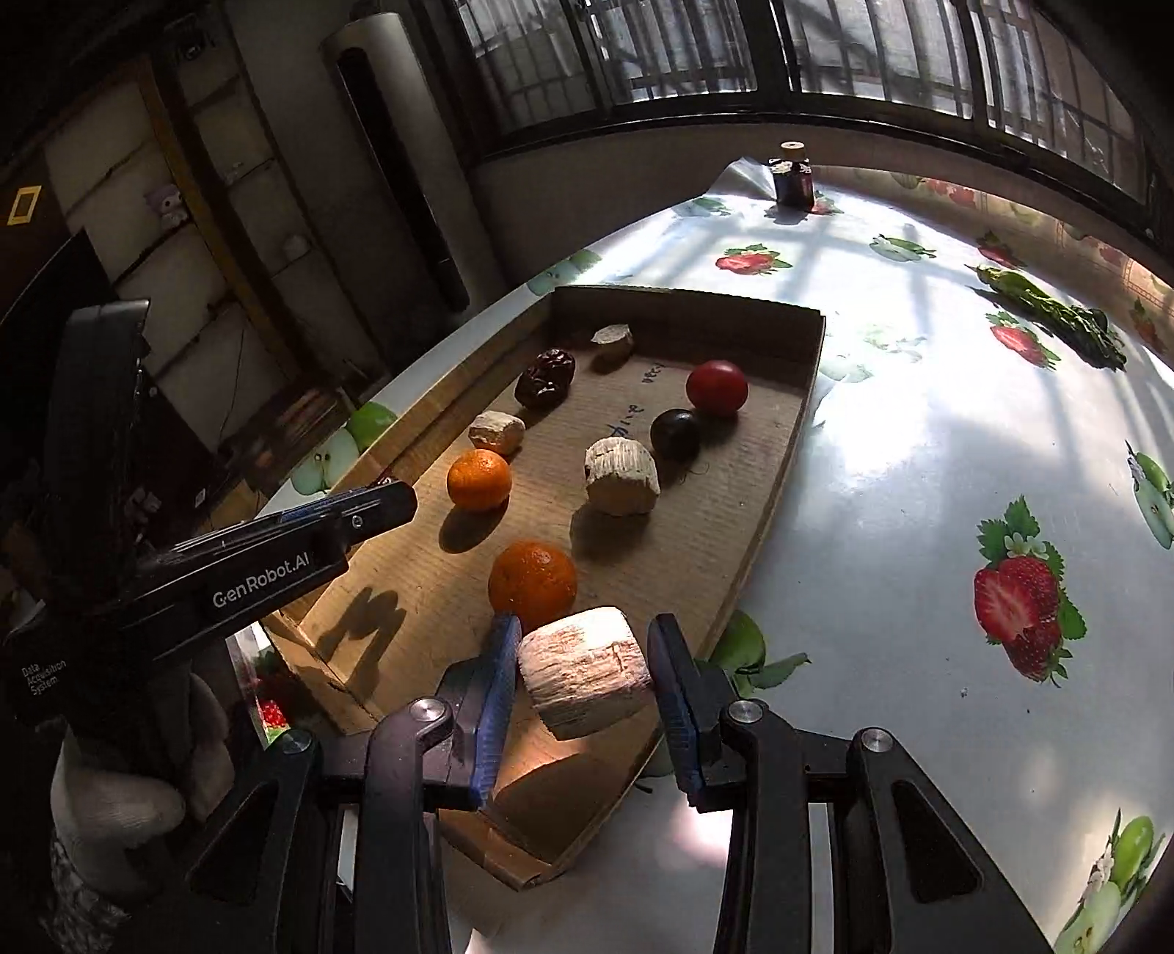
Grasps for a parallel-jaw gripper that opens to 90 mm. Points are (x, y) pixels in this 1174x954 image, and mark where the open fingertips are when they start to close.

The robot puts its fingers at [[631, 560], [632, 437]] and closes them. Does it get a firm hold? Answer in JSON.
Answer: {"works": true}

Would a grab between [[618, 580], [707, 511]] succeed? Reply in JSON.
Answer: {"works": false, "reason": "misses"}

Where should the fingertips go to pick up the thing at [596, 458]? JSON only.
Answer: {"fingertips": [[574, 495], [681, 488]]}

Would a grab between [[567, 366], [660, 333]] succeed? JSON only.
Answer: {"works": false, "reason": "blocked"}

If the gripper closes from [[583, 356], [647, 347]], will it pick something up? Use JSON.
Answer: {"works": true}

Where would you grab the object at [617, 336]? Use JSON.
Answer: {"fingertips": [[571, 346], [663, 352]]}

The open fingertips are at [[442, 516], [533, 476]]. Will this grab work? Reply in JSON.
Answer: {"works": true}

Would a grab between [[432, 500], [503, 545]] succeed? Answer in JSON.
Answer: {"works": false, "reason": "slips"}

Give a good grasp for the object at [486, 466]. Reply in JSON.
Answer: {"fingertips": [[442, 523], [531, 468]]}

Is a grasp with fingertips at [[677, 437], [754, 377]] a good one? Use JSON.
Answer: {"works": false, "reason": "blocked"}

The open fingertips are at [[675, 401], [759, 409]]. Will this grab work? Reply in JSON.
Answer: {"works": true}

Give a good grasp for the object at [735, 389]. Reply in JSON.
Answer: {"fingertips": [[662, 413], [772, 395]]}

